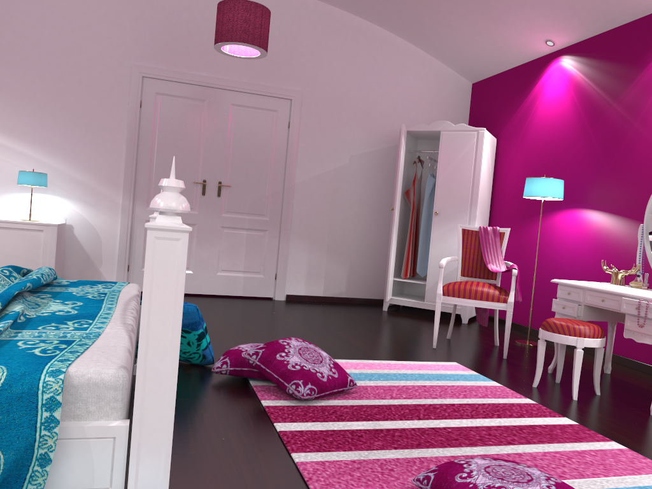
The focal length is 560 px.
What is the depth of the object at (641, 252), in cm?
352.2
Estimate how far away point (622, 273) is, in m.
3.52
